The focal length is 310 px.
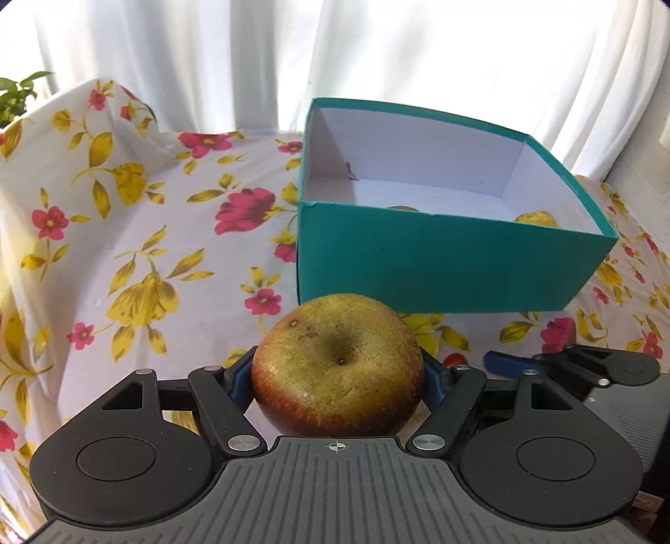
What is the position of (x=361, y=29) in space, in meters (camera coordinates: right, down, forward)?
(0.035, -0.345, 0.337)

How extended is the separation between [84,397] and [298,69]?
1.564 feet

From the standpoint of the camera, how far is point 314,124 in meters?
0.328

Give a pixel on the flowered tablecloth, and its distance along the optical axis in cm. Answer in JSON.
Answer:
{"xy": [146, 251], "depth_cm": 28.3}

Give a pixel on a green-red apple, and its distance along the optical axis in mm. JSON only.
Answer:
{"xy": [337, 363], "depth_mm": 108}

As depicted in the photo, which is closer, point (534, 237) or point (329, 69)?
point (534, 237)

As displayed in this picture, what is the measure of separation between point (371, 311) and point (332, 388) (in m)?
0.035

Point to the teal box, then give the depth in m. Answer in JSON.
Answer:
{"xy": [444, 262], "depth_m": 0.209}

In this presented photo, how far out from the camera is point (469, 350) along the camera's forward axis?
0.788ft

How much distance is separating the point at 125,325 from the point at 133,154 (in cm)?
23.7

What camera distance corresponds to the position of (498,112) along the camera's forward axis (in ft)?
1.461

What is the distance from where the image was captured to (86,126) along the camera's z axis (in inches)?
9.60

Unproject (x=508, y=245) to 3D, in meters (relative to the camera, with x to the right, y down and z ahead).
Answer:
(0.121, -0.022, 0.196)

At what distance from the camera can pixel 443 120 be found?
32.3 cm

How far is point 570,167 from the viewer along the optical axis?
52.0cm

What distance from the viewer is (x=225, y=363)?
219 millimetres

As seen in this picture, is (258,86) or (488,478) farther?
(258,86)

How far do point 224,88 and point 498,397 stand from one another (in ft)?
1.701

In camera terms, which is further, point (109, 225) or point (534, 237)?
point (109, 225)

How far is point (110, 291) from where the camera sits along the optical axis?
247 mm

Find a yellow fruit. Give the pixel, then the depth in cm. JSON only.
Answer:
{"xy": [536, 217], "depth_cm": 28.0}
